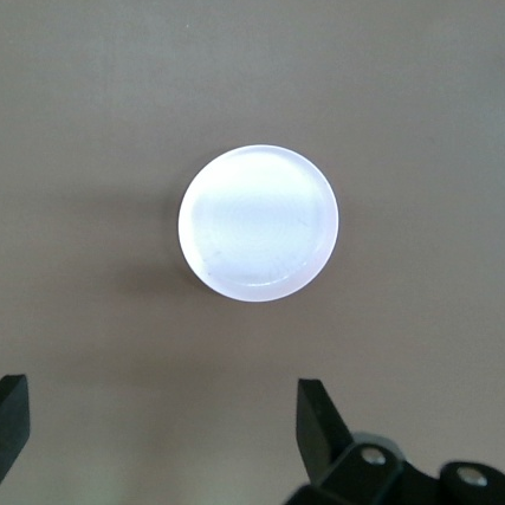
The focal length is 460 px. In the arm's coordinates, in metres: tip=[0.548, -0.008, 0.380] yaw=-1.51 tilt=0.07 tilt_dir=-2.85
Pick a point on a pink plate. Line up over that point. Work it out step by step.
Pink plate: at (258, 221)
Going straight down, the gripper lands at: (178, 215)
Error right in the image ~ 0.094 m
Error up in the image ~ -0.012 m
Image right, in the arm's axes = (cos(yaw), sin(yaw)) = (cos(-1.51), sin(-1.51)) = (0.061, -0.998)
Image up, in the arm's axes = (-sin(yaw), cos(yaw)) = (0.998, 0.061)
Move = error right * image right + error up * image up = 0.094 * (0.061, -0.998) + (-0.012) * (0.998, 0.061) = (-0.006, -0.095) m
Goal = tip + move = (0.548, -0.008) + (-0.006, -0.095) = (0.542, -0.103) m
Length of the move = sqrt((-0.006)**2 + (-0.095)**2) = 0.095 m
Lined up to begin with (within 0.02 m)? 0.095 >= 0.02, so no
